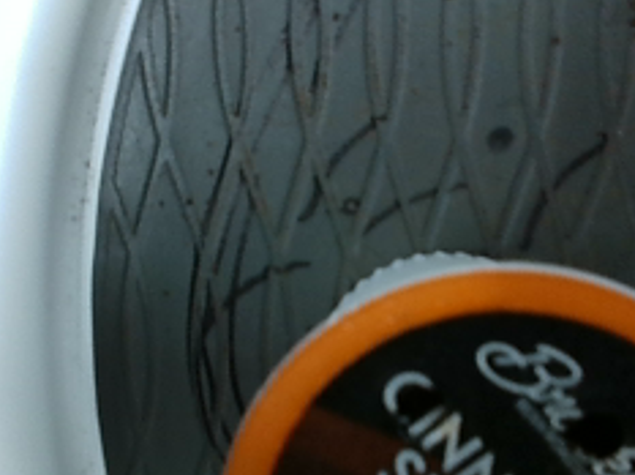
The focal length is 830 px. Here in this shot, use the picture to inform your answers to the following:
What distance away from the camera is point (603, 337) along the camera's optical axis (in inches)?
2.82

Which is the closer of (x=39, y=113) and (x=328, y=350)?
(x=328, y=350)

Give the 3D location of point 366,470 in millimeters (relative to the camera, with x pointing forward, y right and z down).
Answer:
(75, 4, 21)

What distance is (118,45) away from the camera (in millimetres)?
109

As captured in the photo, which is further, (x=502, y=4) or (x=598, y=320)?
(x=502, y=4)

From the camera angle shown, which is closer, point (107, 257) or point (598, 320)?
point (598, 320)

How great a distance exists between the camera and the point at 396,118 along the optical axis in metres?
0.111

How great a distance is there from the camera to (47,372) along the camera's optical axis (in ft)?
0.371

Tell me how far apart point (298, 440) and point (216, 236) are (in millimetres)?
46

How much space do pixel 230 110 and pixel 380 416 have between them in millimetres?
53

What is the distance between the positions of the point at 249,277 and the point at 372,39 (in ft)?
0.119

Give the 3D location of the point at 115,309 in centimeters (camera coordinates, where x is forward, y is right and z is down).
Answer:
(11.7, -2.8, 1.0)

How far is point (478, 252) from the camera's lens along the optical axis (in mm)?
114

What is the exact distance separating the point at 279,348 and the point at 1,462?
0.129 ft

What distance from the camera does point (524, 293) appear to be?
7.1 cm

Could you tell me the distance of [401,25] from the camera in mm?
109

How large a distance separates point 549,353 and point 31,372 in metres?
0.070

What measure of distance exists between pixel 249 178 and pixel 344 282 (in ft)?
0.064

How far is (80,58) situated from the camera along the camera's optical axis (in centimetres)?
10.7

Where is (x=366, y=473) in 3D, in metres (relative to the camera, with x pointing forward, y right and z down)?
(0.075, 0.004, 0.021)

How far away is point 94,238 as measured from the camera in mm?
115
